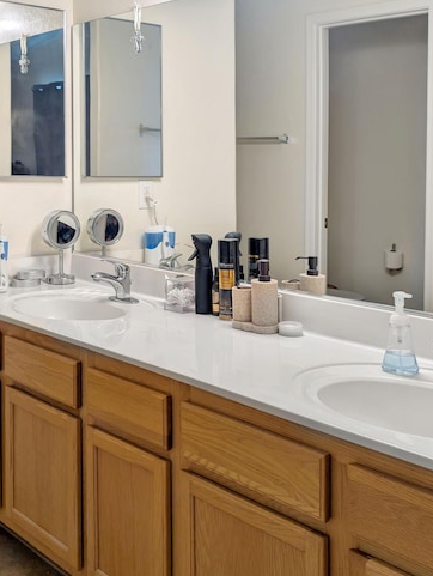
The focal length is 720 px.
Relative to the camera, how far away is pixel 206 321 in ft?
7.32

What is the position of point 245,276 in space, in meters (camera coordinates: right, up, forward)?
(0.09, 0.04, 2.27)

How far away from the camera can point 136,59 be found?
8.75 feet

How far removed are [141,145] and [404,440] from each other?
1.75m

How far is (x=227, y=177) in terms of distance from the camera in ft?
7.70

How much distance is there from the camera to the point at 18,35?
2775 mm

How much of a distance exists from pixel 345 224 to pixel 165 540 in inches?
37.2

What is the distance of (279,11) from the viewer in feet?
6.93

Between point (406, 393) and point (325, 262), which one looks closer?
point (406, 393)

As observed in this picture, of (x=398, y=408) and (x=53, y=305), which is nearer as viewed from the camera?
(x=398, y=408)

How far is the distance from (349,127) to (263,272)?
0.48m

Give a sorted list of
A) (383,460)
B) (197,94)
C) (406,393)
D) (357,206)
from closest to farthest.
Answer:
1. (383,460)
2. (406,393)
3. (357,206)
4. (197,94)

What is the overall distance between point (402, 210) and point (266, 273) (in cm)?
44

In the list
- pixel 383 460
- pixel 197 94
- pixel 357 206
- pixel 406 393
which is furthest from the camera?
pixel 197 94

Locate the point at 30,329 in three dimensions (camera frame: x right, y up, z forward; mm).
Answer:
(-568, -126, 2205)

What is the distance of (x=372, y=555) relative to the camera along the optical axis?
1322mm

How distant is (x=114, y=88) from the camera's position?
2.78 m

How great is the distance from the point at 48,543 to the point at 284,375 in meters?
1.02

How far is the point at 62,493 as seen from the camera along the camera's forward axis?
2112 mm

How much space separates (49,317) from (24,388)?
1.03 feet

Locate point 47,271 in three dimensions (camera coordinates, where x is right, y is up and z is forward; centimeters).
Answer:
(-69, 7, 293)

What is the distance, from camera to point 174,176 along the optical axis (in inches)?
102
